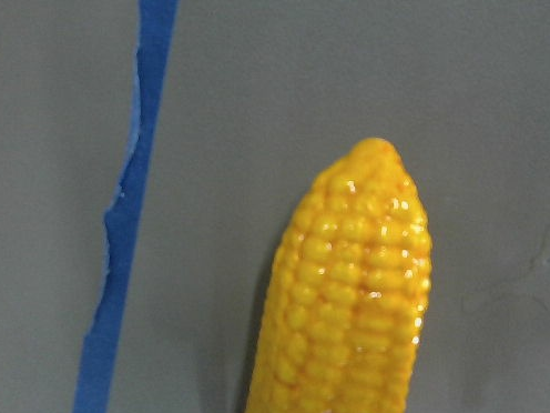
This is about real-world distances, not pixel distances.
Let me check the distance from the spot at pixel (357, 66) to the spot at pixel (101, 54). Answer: about 6.8 centimetres
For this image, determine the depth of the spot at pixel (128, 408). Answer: about 16.2 centimetres
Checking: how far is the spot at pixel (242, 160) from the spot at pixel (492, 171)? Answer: about 7.0 centimetres
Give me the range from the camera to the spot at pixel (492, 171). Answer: about 14.1 centimetres
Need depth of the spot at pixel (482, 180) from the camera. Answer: about 14.1 centimetres
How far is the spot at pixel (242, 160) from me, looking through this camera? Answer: about 14.2 centimetres
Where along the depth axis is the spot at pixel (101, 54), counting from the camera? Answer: about 13.6 centimetres
